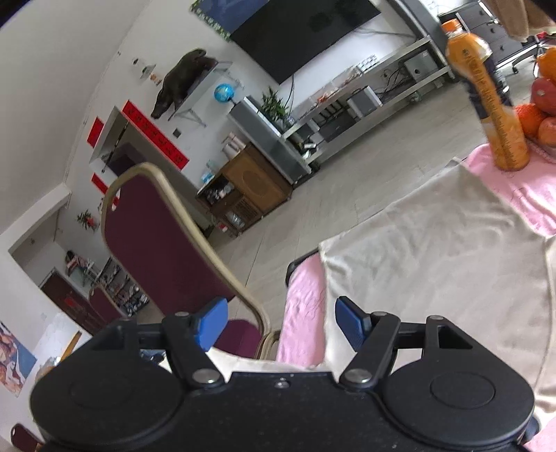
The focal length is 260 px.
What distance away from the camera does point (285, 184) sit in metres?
2.359

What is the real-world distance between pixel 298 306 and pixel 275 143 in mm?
1906

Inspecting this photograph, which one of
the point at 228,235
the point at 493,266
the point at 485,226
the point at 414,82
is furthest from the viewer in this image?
the point at 228,235

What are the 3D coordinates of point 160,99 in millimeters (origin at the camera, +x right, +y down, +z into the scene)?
(-1169, -1347, 2006)

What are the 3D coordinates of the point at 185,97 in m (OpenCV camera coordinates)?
(-0.917, -1.339, 2.031)

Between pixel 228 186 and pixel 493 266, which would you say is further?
pixel 228 186

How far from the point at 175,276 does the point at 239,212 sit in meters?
1.937

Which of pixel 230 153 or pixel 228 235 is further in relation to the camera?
pixel 228 235

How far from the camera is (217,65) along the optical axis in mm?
1751

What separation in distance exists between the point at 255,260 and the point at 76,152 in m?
3.171

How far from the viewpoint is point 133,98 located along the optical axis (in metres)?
2.196

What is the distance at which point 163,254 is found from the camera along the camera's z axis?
2.007 feet

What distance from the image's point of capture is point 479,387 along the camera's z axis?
0.042 meters

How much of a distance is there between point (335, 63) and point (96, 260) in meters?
4.703

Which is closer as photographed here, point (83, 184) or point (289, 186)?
point (289, 186)

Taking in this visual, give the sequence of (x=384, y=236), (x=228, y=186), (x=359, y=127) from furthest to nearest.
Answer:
(x=228, y=186), (x=359, y=127), (x=384, y=236)

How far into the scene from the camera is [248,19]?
1621mm

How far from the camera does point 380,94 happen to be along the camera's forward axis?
186.4 cm

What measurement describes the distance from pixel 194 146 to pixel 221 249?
1170 mm

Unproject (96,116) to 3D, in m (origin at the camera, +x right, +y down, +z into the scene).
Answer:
(-2.338, -1.558, 2.343)

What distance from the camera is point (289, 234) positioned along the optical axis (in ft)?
5.988

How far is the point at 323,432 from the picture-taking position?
1.56 inches

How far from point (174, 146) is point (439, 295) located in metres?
2.881
